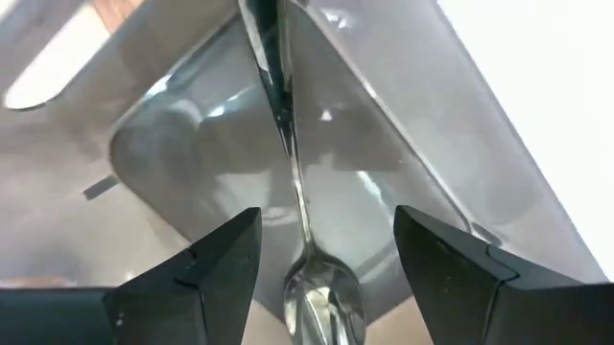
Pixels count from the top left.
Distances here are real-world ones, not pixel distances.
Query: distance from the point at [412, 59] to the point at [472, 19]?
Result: 3 cm or so.
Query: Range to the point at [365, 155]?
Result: Looks like 16 cm.
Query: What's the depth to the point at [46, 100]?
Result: Approximately 15 cm.
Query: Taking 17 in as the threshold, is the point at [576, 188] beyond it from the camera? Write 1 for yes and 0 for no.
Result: 0
